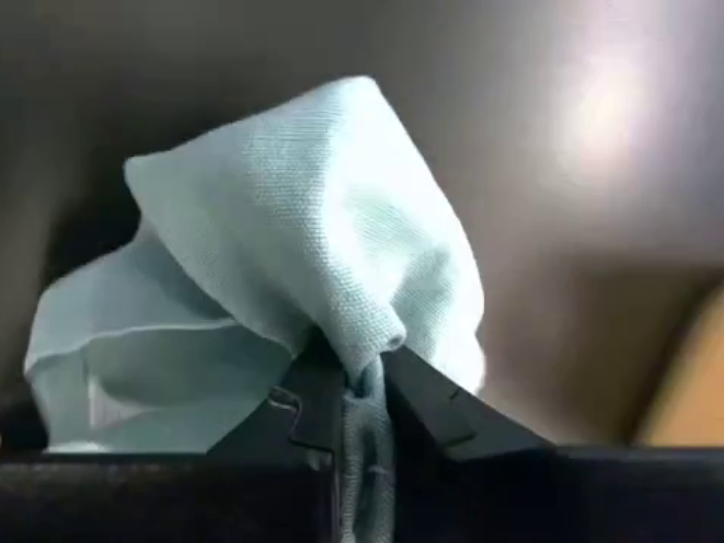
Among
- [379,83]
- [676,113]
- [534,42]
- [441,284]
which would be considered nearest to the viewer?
[441,284]

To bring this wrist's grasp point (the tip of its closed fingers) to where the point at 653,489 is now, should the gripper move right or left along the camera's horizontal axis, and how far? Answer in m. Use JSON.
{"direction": "right", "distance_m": 0.021}

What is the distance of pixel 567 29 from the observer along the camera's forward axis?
19.8cm

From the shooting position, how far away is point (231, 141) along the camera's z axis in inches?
3.95

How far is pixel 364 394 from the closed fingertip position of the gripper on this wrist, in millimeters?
23

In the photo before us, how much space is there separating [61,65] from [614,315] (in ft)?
0.910

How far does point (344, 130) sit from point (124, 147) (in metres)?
0.073

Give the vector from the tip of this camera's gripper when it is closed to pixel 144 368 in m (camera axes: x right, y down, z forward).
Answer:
(-0.055, 0.006, 0.011)

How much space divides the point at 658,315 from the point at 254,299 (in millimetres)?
277

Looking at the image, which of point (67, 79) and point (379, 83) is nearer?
point (67, 79)

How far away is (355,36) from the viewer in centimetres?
15.8

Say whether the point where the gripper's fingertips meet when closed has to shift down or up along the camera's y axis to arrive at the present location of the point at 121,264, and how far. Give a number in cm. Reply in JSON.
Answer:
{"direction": "up", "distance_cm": 2.1}

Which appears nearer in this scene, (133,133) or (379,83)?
(133,133)

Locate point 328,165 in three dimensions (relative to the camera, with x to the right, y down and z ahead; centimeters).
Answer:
(-0.7, -2.1, 9.6)

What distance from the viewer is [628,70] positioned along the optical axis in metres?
0.221

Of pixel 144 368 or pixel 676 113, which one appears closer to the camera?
pixel 144 368

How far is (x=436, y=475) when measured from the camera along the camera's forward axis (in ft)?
0.206

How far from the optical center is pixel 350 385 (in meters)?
0.087

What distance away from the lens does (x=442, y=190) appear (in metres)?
0.194

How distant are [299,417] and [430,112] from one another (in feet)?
0.465

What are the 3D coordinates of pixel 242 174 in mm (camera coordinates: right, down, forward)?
(-24, -19, 96)

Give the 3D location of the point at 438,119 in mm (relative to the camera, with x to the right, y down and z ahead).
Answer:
(27, -55, 183)

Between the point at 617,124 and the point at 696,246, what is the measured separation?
4.33 inches

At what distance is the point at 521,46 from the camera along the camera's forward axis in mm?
190

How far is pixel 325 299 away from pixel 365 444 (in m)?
0.026

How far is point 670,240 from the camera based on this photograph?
27.9cm

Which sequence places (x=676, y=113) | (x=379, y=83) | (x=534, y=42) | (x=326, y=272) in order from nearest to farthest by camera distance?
(x=326, y=272) → (x=379, y=83) → (x=534, y=42) → (x=676, y=113)
